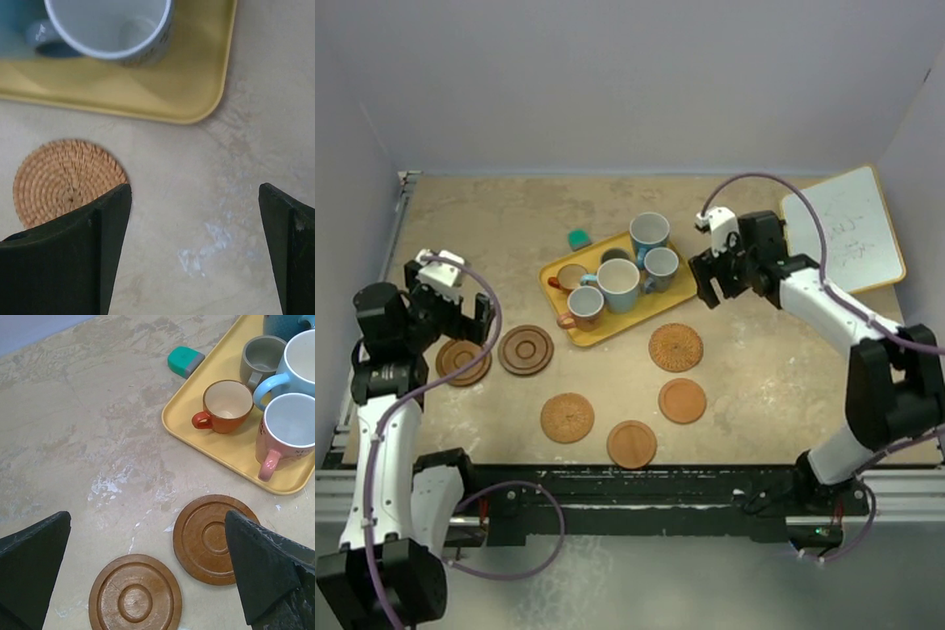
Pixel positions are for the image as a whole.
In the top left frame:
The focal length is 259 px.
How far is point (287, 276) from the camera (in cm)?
10.3
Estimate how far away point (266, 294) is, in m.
0.26
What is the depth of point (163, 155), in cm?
23.9
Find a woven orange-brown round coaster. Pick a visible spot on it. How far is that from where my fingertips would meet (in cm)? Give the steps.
Where the fingertips would meet: at (194, 188), depth: about 15.0 cm
Woven orange-brown round coaster: at (68, 180), depth: about 23.6 cm
Forward = object depth - fingertip depth = 23.6 - 15.0 = 8.6 cm
Right of the fingertips: about -11.7 cm
Down from the fingertips: about 0.2 cm
Total distance = sqrt(forward^2 + right^2 + down^2) = sqrt(8.6^2 + (-11.7)^2 + 0.2^2) = 14.5 cm
